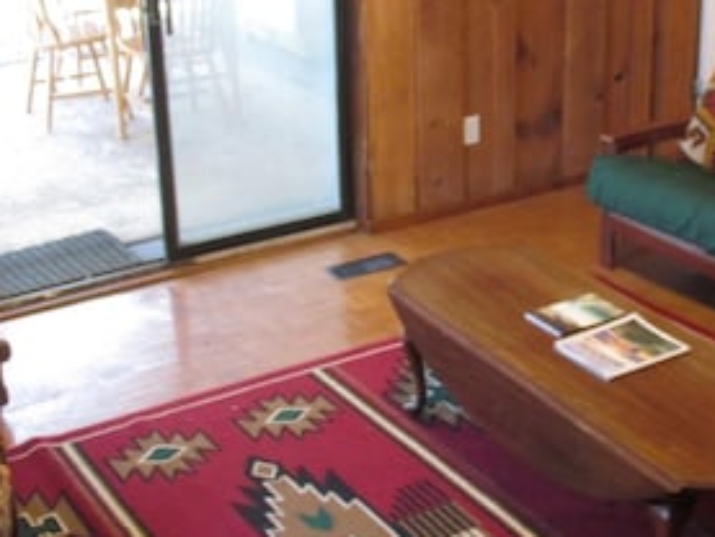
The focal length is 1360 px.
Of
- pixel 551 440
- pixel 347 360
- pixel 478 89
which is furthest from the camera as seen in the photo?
pixel 478 89

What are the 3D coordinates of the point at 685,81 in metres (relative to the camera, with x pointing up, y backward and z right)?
(0.83, -5.88, 1.45)

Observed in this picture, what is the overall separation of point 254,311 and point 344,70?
1078 mm

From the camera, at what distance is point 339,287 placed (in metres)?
4.97

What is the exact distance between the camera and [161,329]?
472 cm

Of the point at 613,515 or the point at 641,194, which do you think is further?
the point at 641,194

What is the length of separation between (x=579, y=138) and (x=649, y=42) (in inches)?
20.6

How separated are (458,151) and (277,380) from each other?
5.32ft

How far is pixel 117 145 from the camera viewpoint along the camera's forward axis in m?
6.46

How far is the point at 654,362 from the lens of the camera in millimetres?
3402

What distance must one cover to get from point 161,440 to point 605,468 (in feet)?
4.72

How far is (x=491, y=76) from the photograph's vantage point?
18.0 ft

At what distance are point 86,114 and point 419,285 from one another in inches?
135

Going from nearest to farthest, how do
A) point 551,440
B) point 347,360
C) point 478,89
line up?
1. point 551,440
2. point 347,360
3. point 478,89

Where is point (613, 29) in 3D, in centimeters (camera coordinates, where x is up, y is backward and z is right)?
(102, -570, 109)

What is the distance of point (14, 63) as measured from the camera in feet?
24.5

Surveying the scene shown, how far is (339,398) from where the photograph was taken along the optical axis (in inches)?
164

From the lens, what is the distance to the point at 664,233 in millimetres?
4664

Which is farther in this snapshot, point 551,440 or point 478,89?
point 478,89

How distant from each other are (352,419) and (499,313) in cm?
61

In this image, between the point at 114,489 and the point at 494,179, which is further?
the point at 494,179

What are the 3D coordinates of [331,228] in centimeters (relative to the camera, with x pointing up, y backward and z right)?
(16, -548, -10)

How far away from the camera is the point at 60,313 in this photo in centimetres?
488
